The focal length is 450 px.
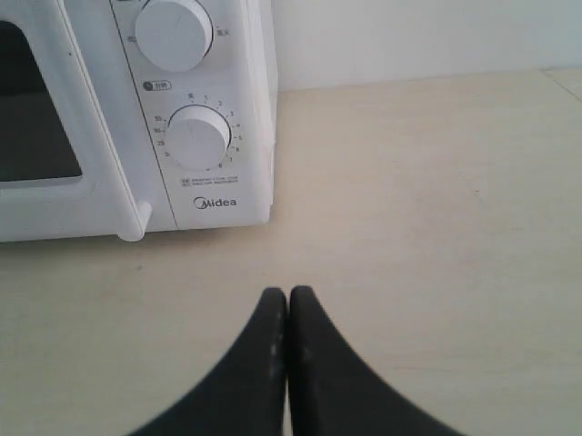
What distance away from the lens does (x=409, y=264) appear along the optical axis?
36.2 centimetres

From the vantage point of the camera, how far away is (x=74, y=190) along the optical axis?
1.216 ft

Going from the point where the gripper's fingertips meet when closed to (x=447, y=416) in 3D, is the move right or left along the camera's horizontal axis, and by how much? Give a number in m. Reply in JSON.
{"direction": "right", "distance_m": 0.092}

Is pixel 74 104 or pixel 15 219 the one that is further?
pixel 15 219

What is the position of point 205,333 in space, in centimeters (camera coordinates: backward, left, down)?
(-32.4, 6.0, 9.7)

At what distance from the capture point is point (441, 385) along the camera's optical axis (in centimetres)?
27.7

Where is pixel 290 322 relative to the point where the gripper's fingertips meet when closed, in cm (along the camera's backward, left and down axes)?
(2.3, -0.1, -0.5)

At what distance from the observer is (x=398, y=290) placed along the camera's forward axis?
1.121 ft

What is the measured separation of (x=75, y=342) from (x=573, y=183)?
0.453 m

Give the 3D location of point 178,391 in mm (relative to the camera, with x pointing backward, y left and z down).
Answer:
(-288, 71, 123)

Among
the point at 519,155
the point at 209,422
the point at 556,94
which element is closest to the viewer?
the point at 209,422

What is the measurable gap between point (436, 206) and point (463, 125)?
0.555ft

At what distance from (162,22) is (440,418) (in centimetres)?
28.5

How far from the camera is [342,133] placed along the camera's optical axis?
0.550 meters

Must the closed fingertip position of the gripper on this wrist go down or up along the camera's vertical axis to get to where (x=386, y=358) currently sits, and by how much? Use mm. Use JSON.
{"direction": "down", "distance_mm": 72}

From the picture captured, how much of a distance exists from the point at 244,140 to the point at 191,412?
11.17 inches

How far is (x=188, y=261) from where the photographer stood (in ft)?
1.273

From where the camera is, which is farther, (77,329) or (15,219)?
(15,219)

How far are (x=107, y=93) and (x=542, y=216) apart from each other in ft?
1.210

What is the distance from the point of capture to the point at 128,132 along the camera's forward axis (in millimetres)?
334

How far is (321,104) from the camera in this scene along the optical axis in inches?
24.55

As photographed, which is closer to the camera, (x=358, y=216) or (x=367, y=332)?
(x=367, y=332)

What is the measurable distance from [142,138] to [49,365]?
0.565 feet

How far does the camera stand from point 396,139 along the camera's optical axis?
529 mm

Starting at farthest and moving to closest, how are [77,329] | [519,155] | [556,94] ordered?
[556,94]
[519,155]
[77,329]

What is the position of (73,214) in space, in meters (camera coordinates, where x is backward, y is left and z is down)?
(-0.385, 0.185, 0.013)

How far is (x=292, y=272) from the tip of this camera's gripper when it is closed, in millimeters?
247
